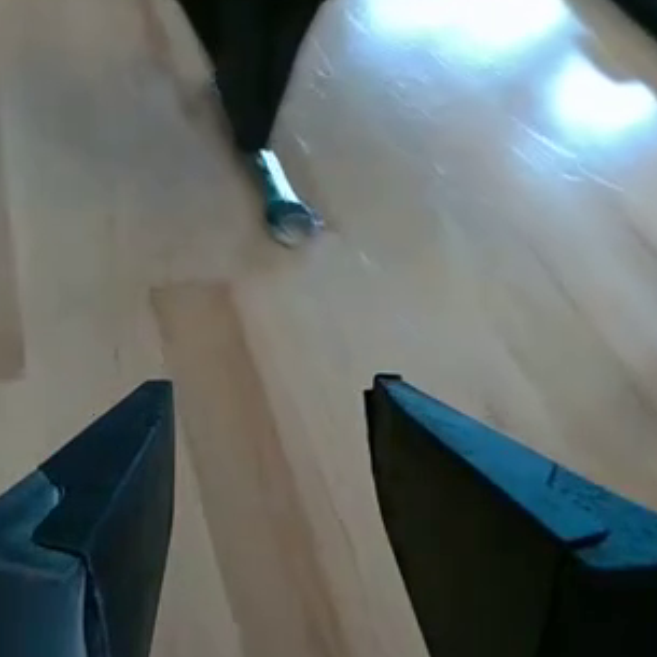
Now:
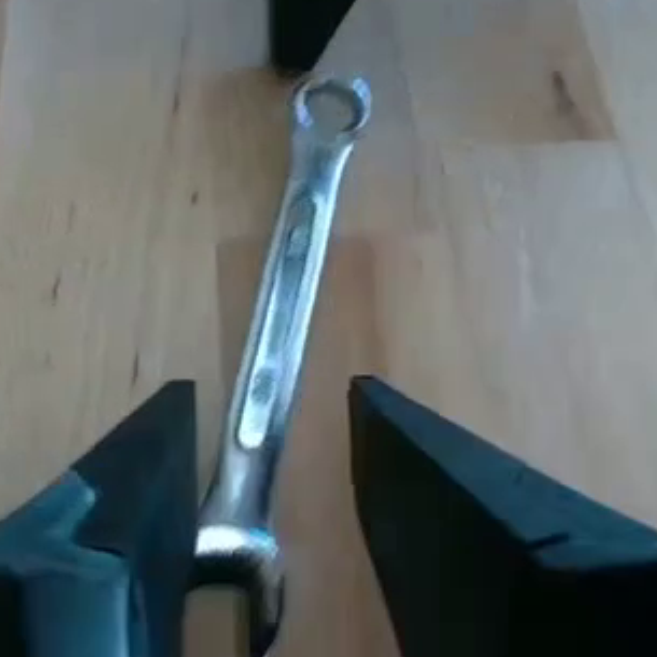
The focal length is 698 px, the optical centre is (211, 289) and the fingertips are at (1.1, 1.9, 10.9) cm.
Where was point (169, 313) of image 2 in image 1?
[130, 325]
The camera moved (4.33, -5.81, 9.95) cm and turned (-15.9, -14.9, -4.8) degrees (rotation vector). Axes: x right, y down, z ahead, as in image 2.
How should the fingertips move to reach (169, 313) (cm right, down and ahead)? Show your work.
Same point in image 1: (130, 325)
Lens distortion: small
Without the rotation = (130, 325) rotated by (15.9, 14.9, 4.8) degrees = (319, 128)
Shift in y = 128 − 313 = -185 px
Pixels from centre = 128 − 289 = -161 px
Depth = (focal length × move down − pixels from centre × move ahead) / shift = (698 × (-5.81) − (-161) × 9.95) / (-185) = (-4055.38 − (-1601.95)) / (-185) = -2453.43 / (-185) = 13.3 cm
Right of the camera = (x − centre x) × depth / focal length = (169 − 211) × 13.3 / 698 = -0.8 cm
Down from the camera = (y − centre y) × depth / focal length = (313 − 289) × 13.3 / 698 = 0.5 cm
From the fingertips = (right, down, depth) − fingertips = (-0.8, 0.5, 13.3) − (1.1, 1.9, 10.9) = (-1.9, -1.4, 2.4) cm
Between the fingers? no
